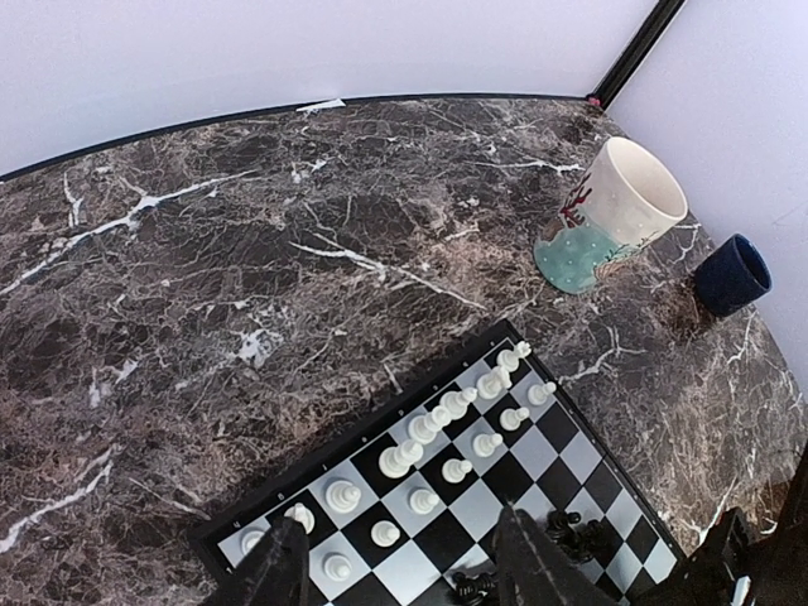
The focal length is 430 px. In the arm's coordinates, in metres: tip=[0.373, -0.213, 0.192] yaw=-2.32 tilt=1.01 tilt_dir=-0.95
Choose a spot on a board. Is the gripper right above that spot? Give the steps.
Board: at (551, 466)
Where the gripper would land: (313, 541)
Error right in the image ~ 0.167 m
Error up in the image ~ 0.050 m
Image right, in the arm's axes = (cos(yaw), sin(yaw)) = (cos(-2.32), sin(-2.32)) = (-0.681, -0.732)
Image up, in the arm's axes = (-sin(yaw), cos(yaw)) = (0.732, -0.681)
Move = error right * image right + error up * image up = 0.167 * (-0.681, -0.732) + 0.050 * (0.732, -0.681) = (-0.077, -0.156) m
Target = tip + move = (0.373, -0.213) + (-0.077, -0.156) = (0.296, -0.369) m
Distance to move = sqrt((-0.077)**2 + (-0.156)**2) = 0.174 m
Lined up (within 0.02 m)? 0.174 >= 0.02, so no
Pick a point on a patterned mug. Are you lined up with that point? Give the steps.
Patterned mug: at (626, 201)
Where the gripper would land: (313, 541)
Error right in the image ~ 0.200 m
Error up in the image ~ 0.218 m
Image right, in the arm's axes = (cos(yaw), sin(yaw)) = (cos(-2.32), sin(-2.32)) = (-0.681, -0.732)
Image up, in the arm's axes = (-sin(yaw), cos(yaw)) = (0.732, -0.681)
Move = error right * image right + error up * image up = 0.200 * (-0.681, -0.732) + 0.218 * (0.732, -0.681) = (0.023, -0.295) m
Target = tip + move = (0.373, -0.213) + (0.023, -0.295) = (0.396, -0.508) m
Distance to move = sqrt(0.023**2 + (-0.295)**2) = 0.296 m
Lined up (within 0.02 m)? 0.296 >= 0.02, so no
